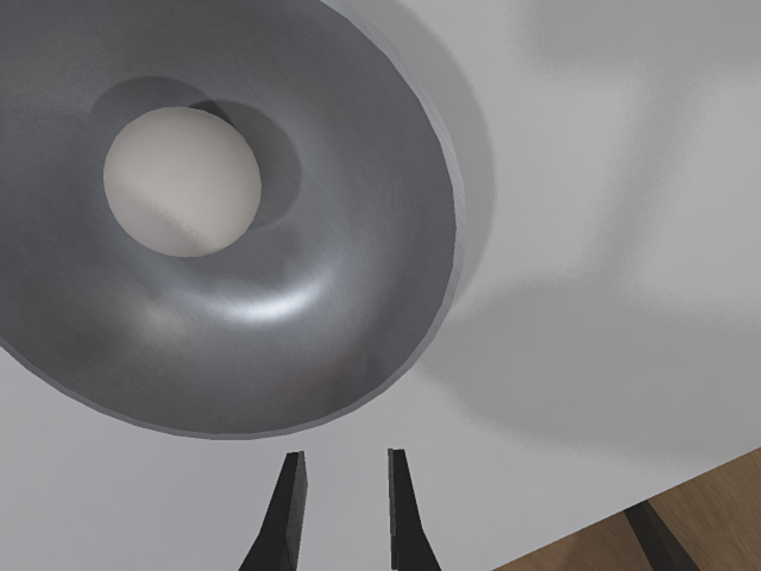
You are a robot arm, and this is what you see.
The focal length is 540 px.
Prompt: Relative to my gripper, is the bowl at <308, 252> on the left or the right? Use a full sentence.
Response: Aligning the TCP with the bowl at <308, 252> requires a shift to the left.

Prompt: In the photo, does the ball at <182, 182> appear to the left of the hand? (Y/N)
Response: Y.

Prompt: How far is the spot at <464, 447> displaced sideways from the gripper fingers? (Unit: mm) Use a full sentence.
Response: Measured left/right from the fingertips, the spot at <464, 447> sits 49 millimeters to the right.

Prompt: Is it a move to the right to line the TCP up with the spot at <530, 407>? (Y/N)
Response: Y.

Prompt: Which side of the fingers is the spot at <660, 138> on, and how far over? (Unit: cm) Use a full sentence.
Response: The side-to-side move that centers the gripper on the spot at <660, 138> is 10.4 centimeters to the right.

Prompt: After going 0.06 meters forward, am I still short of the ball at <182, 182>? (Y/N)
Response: N.

